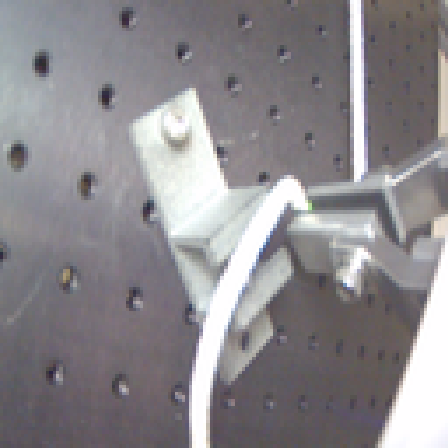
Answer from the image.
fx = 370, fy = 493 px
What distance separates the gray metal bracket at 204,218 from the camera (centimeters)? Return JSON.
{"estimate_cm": 12.8}
